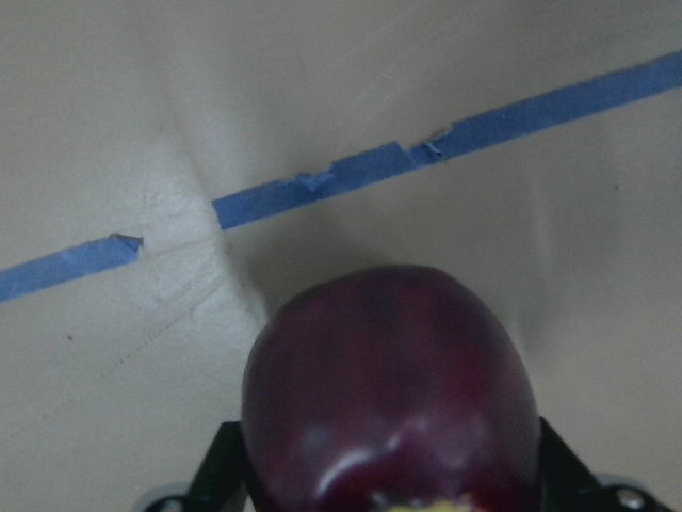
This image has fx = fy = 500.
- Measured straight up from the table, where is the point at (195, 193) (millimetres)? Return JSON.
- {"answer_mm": 0}
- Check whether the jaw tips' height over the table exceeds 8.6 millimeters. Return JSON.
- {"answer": true}
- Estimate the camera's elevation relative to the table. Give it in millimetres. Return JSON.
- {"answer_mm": 145}
